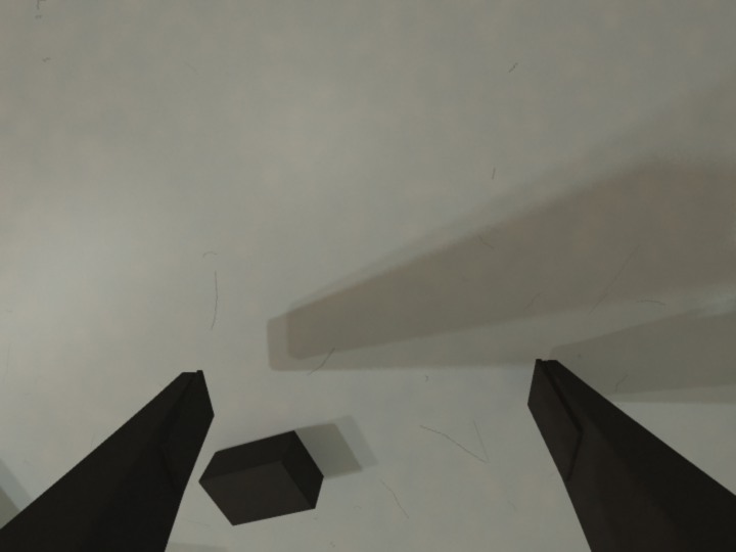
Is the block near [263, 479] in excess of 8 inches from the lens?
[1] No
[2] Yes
1
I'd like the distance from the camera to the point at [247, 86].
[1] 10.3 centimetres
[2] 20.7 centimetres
1
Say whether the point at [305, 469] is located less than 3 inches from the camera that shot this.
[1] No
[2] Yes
1
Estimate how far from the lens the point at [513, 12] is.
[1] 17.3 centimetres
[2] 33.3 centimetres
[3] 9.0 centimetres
3
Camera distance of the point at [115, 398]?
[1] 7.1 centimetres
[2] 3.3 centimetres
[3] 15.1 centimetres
3
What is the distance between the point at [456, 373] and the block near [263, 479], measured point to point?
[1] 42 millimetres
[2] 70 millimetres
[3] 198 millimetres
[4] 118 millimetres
2
